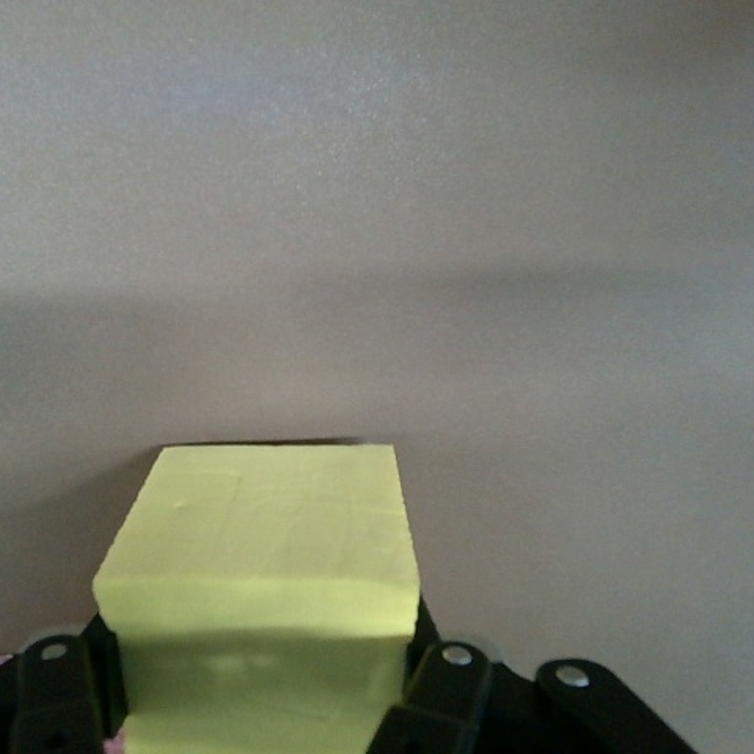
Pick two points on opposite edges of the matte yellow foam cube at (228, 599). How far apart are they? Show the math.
Physical size ≈ 6.2 cm
Edge pixels: (98, 599), (418, 599)
Apparent size = 418 - 98 = 320 px
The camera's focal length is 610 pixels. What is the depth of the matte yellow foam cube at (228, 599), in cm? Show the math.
Distance = focal length * physical size / apparent size = 610 * 6.2 / 320 = 11.8 cm
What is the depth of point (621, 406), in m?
0.194
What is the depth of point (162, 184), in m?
0.156
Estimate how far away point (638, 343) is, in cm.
18.9
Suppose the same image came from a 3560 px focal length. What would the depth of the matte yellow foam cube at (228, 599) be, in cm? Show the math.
Distance = focal length * physical size / apparent size = 3560 * 6.2 / 320 = 69.0 cm
